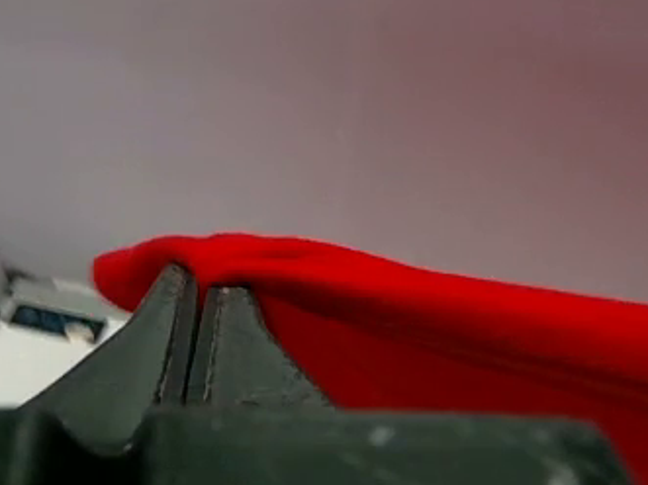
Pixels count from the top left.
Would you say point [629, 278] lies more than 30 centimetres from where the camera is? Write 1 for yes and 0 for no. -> 1
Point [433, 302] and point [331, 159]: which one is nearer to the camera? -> point [433, 302]
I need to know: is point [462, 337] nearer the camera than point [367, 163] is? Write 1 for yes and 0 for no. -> 1
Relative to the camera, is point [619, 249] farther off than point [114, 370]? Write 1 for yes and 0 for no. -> 1
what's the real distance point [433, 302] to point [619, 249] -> 51 centimetres
